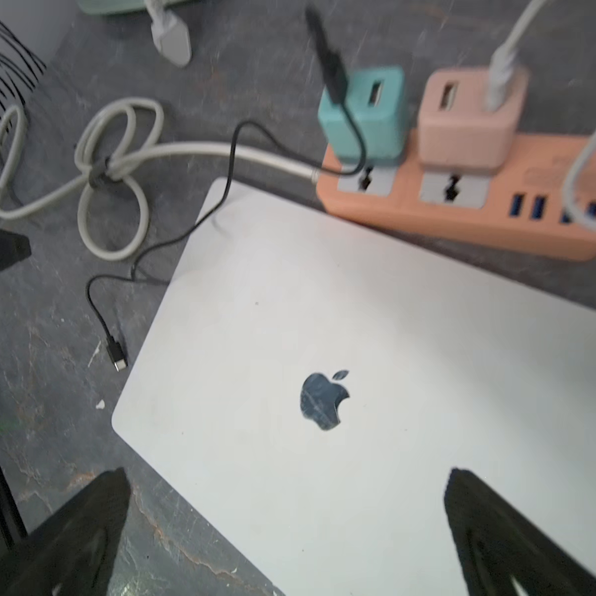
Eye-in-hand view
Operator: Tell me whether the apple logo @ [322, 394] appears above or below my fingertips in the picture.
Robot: The apple logo @ [322, 394] appears above the fingertips in the picture.
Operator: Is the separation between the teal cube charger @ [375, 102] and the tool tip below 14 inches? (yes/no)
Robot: yes
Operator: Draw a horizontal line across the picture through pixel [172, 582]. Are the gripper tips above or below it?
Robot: The gripper tips appear above pixel [172, 582] in the picture.
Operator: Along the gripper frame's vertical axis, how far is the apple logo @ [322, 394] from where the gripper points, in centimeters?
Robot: It's 5.8 centimeters down.
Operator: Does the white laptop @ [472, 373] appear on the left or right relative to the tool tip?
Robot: Right for the white laptop @ [472, 373].
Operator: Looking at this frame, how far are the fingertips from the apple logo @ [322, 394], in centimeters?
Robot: 11.8 centimeters from the fingertips.
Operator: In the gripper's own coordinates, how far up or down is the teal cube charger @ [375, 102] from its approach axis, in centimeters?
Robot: You'd move 9.4 centimeters up.
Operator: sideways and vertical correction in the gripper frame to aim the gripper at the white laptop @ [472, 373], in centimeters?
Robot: It's 9.9 centimeters right and 2.9 centimeters down.
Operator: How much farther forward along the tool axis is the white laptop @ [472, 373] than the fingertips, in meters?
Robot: Around 0.084 meters forward.
